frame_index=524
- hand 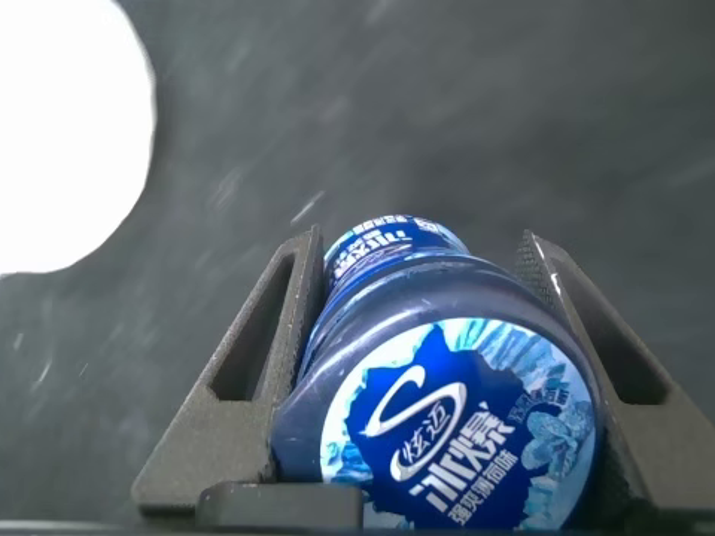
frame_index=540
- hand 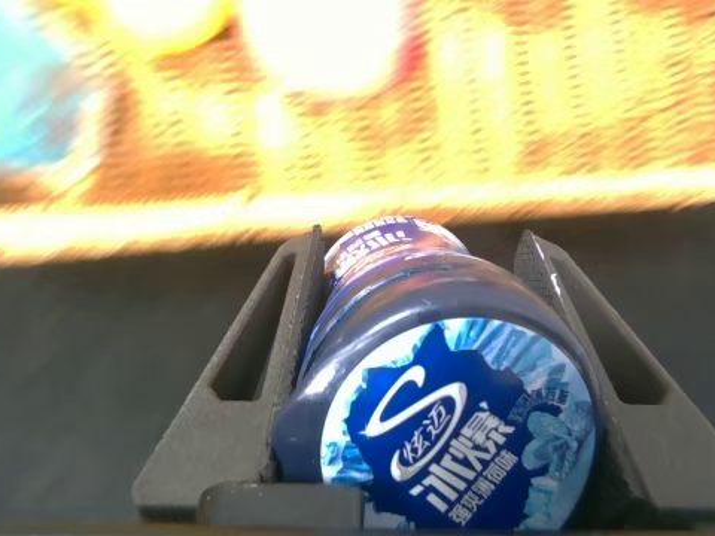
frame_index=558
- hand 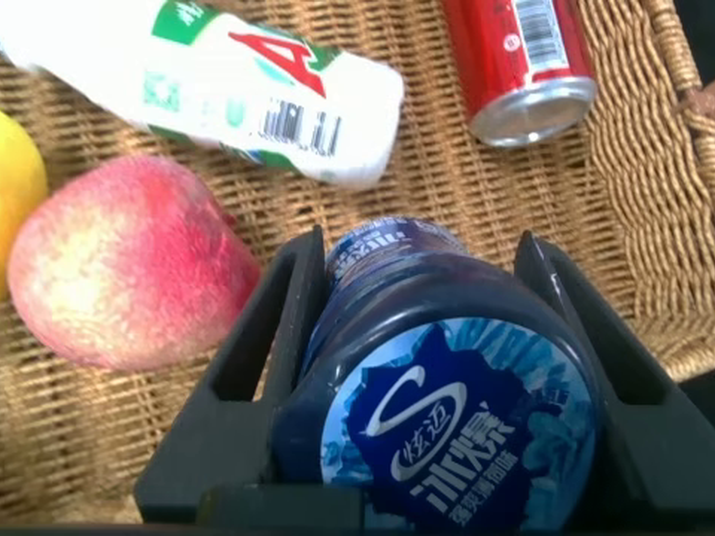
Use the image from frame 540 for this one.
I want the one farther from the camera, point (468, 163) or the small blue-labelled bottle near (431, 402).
point (468, 163)
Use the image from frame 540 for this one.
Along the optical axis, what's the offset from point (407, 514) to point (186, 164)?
14.6 cm
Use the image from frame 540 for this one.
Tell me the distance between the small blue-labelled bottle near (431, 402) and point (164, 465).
4.5 cm
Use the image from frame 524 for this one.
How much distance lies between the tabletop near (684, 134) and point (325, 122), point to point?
12.3 cm
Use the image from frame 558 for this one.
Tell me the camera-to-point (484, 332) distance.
7.6 cm
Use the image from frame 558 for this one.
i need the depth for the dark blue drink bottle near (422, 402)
7.8 cm
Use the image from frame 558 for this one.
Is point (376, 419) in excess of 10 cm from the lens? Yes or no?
no
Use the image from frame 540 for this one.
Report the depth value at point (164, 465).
8.0 cm
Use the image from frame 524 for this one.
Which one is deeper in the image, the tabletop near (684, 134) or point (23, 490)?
point (23, 490)
